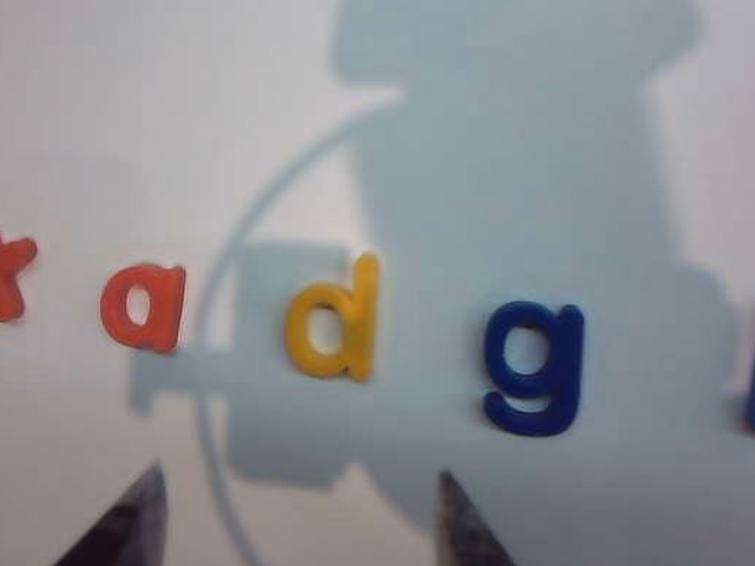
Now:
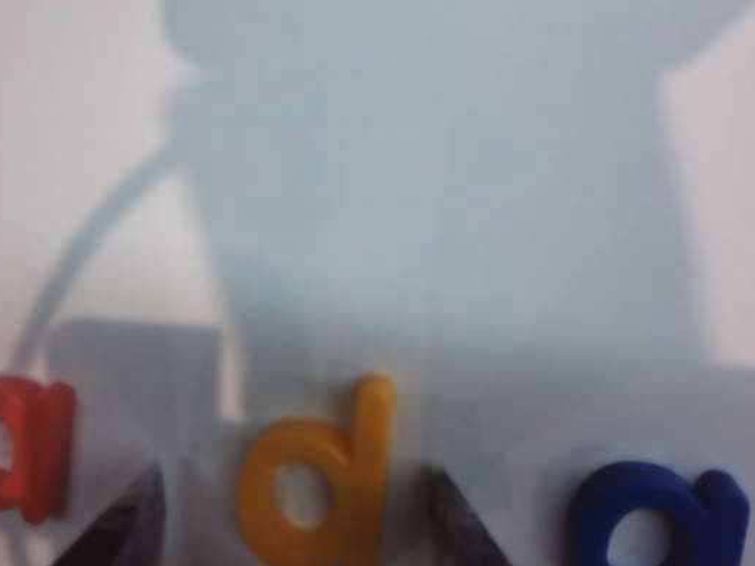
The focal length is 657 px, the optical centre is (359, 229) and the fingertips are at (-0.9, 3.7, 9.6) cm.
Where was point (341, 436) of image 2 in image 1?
[347, 291]
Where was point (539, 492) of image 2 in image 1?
[465, 323]
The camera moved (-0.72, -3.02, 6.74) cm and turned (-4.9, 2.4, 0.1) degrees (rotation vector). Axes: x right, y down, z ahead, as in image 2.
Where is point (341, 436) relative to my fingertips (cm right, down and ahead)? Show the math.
Same point in image 1: (347, 291)
Lens distortion: small
Without the rotation = (347, 291) rotated by (4.9, -2.4, -0.1) degrees = (320, 235)
Disparity in y = 235 − 436 = -201 px
Pixels from centre = 235 − 229 = 6 px
Depth = (focal length × move down − pixels from centre × move ahead) ÷ disparity = (657 × (-3.02) − 6 × 6.74) ÷ (-201) = (-1984.14 − 40.44) ÷ (-201) = -2024.58 ÷ (-201) = 10.1 cm
Right of the camera = (x − centre x) × depth ÷ focal length = (341 − 359) × 10.1 ÷ 657 = -0.3 cm
Down from the camera = (y − centre y) × depth ÷ focal length = (436 − 229) × 10.1 ÷ 657 = 3.2 cm
From the fingertips = (right, down, depth) − fingertips = (-0.3, 3.2, 10.1) − (-0.9, 3.7, 9.6) = (0.6, -0.5, 0.5) cm
Between the fingers? maybe
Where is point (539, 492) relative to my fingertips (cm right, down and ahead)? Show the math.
Same point in image 1: (465, 323)
Lens distortion: small
Without the rotation = (465, 323) rotated by (4.9, -2.4, -0.1) degrees = (436, 266)
Disparity in y = 266 − 492 = -226 px
Pixels from centre = 266 − 229 = 37 px
Depth = (focal length × move down − pixels from centre × move ahead) ÷ disparity = (657 × (-3.02) − 37 × 6.74) ÷ (-226) = (-1984.14 − 249.38) ÷ (-226) = -2233.52 ÷ (-226) = 9.9 cm
Right of the camera = (x − centre x) × depth ÷ focal length = (539 − 359) × 9.9 ÷ 657 = 2.7 cm
Down from the camera = (y − centre y) × depth ÷ focal length = (492 − 229) × 9.9 ÷ 657 = 4.0 cm
From the fingertips = (right, down, depth) − fingertips = (2.7, 4.0, 9.9) − (-0.9, 3.7, 9.6) = (3.6, 0.3, 0.3) cm
Between the fingers? maybe
